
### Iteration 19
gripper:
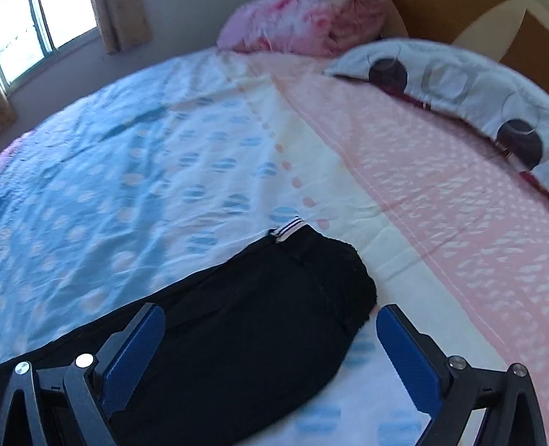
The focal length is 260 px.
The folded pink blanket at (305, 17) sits 58.4 centimetres from the camera.

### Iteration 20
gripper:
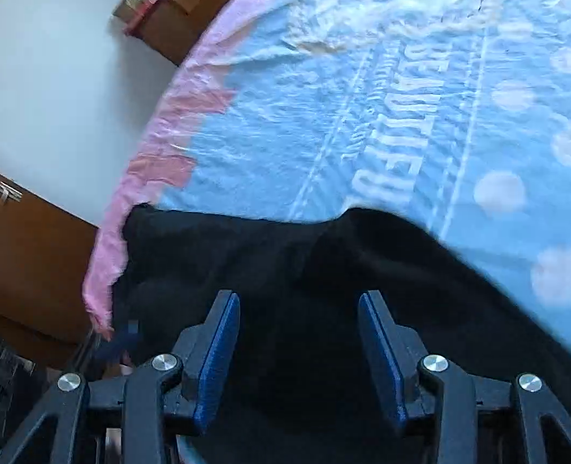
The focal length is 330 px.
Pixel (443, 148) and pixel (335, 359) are 14.8 centimetres apart.
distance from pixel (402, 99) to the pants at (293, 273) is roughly 15.5 centimetres
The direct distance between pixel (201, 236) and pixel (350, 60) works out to 22.5 centimetres.

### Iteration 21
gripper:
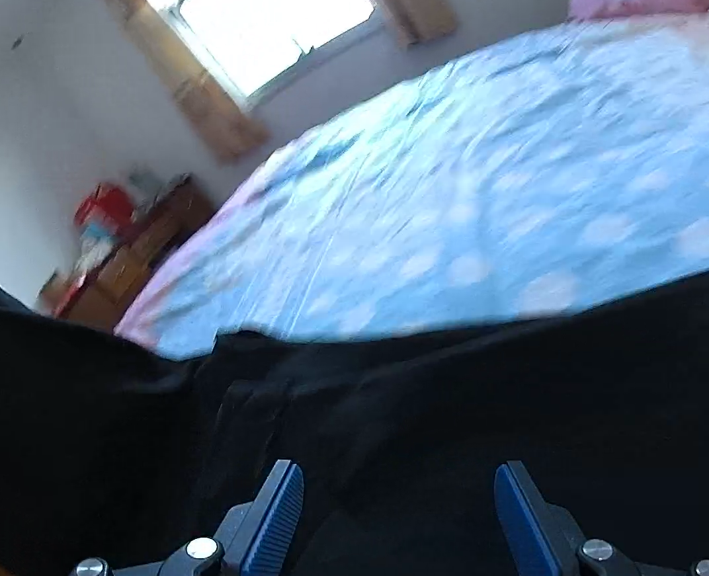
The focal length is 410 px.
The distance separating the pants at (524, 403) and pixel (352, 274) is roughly 22.0 centimetres.
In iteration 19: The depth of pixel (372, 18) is 62.0 centimetres.
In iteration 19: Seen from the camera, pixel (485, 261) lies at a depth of 18.5 centimetres.
